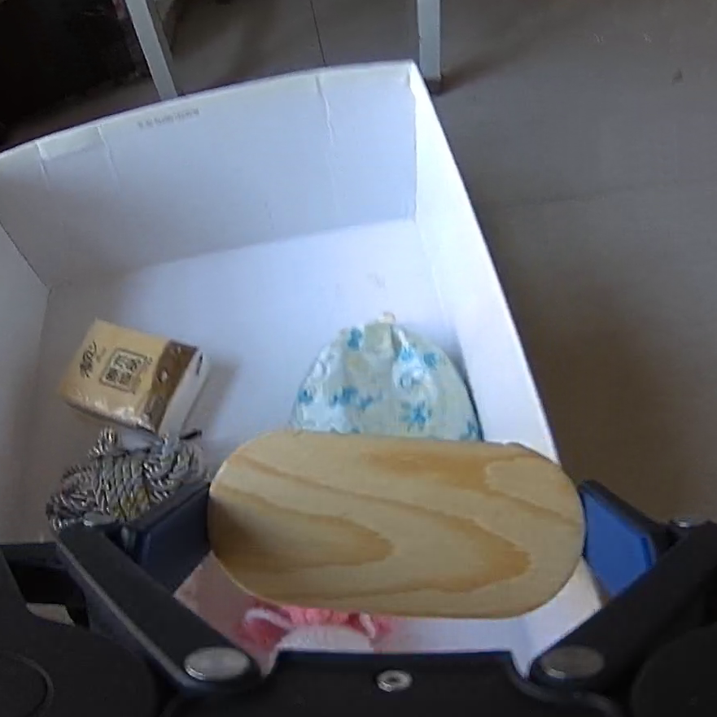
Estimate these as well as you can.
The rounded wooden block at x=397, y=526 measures 38 mm across.
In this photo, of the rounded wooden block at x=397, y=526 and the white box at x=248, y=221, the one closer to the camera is the rounded wooden block.
